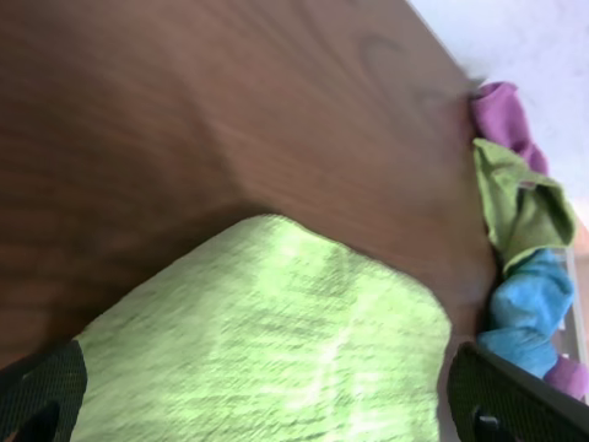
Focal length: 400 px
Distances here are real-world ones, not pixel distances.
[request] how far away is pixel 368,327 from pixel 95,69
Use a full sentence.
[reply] The real-world distance between pixel 95,69 and pixel 368,327 is approximately 0.202 m.
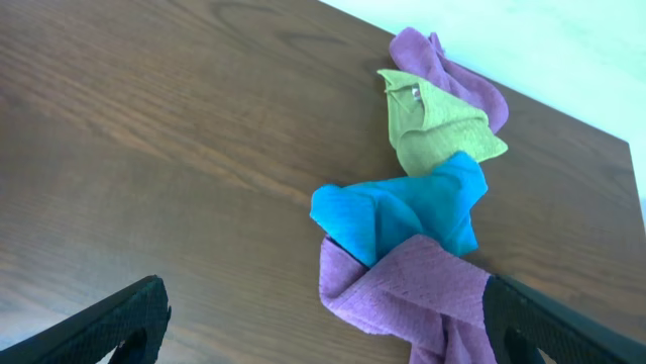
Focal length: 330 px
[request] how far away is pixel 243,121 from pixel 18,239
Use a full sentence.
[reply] The real-world distance between pixel 18,239 and pixel 243,121 is approximately 0.257 m.
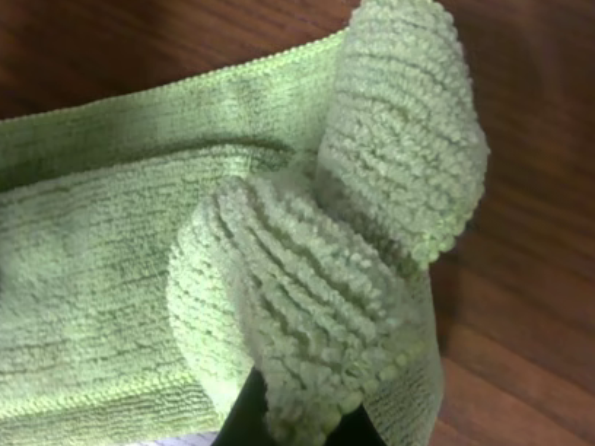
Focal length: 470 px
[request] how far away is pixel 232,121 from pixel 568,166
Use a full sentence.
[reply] The real-world distance between pixel 568,166 and pixel 232,121 is approximately 0.124 m.
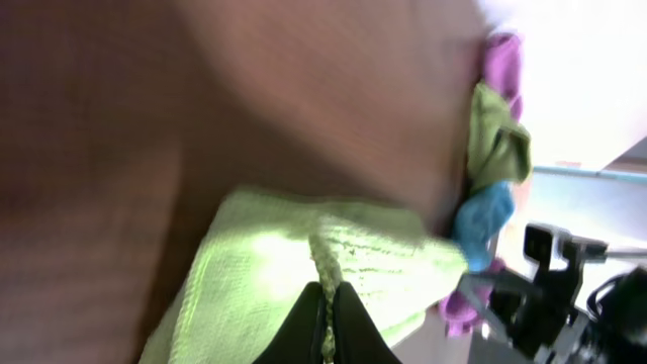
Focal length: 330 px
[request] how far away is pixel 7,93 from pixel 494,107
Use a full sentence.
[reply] The real-world distance between pixel 494,107 and pixel 7,93 is approximately 0.539 m.
